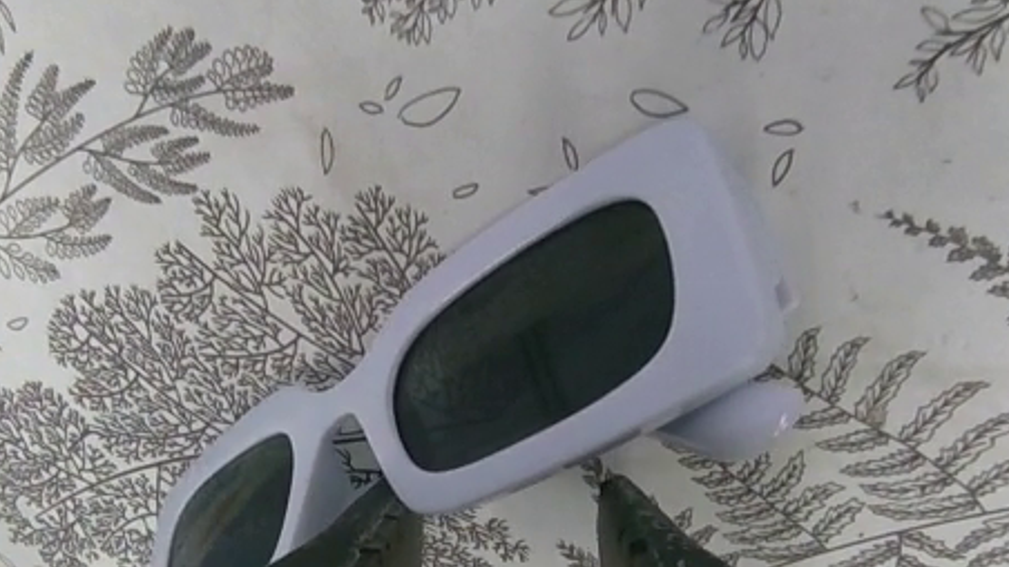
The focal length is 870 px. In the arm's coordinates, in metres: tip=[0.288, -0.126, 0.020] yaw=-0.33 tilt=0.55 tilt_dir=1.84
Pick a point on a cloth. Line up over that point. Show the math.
Cloth: pixel (161, 101)
Spot straight below the gripper: (527, 463)
Offset right in the image ~ -0.069 m
Offset up in the image ~ 0.060 m
Image right, in the arm's axes = (cos(yaw), sin(yaw)) = (cos(-0.33), sin(-0.33)) = (0.946, -0.324)
Image up, in the arm's axes = (-sin(yaw), cos(yaw)) = (0.324, 0.946)
Move = offset right * image right + offset up * image up = -0.069 * (0.946, -0.324) + 0.060 * (0.324, 0.946) = (-0.046, 0.079) m
New position = tip + move = (0.288, -0.126) + (-0.046, 0.079) = (0.242, -0.047) m
Length of the move = sqrt((-0.046)**2 + 0.079**2) = 0.091 m
Lined up to begin with (within 0.02 m)? 0.091 >= 0.02, so no
